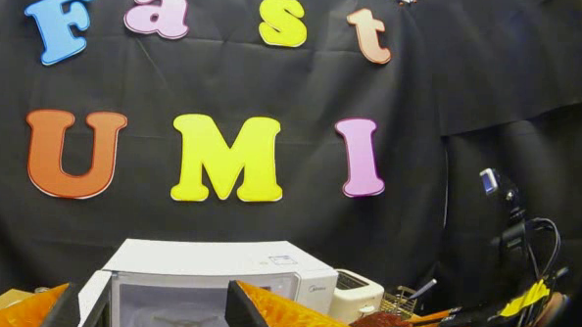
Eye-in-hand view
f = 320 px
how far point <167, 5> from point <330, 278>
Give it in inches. 41.3
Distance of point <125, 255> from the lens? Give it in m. 0.505
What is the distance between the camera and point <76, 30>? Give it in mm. 762
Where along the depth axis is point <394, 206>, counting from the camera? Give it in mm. 1082
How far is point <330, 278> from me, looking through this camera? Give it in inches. 19.7
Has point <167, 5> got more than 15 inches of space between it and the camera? yes
